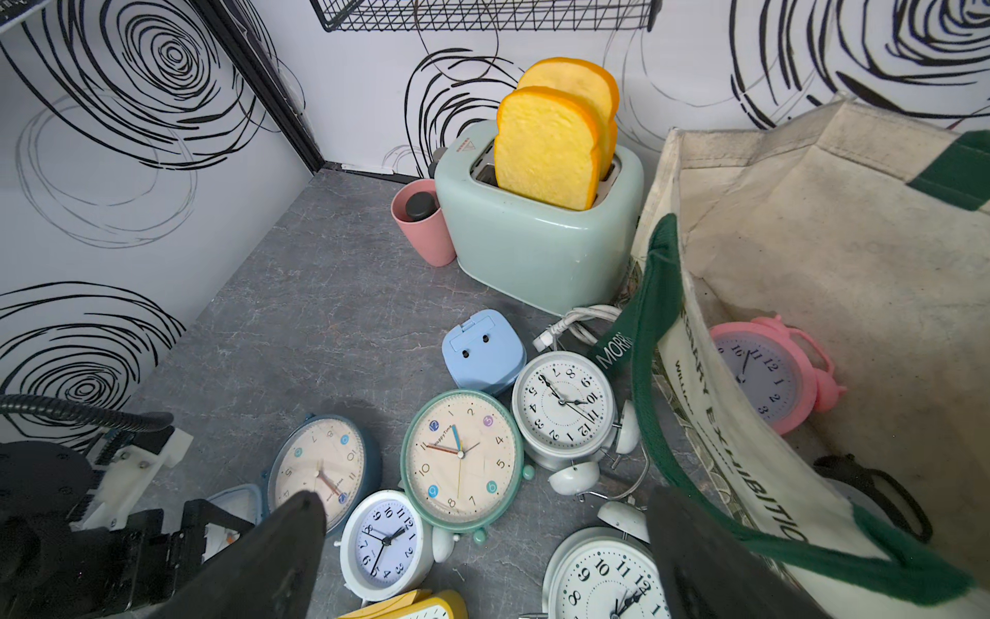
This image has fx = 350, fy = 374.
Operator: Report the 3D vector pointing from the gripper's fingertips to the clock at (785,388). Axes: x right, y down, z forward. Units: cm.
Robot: (28.0, 1.9, 22.6)
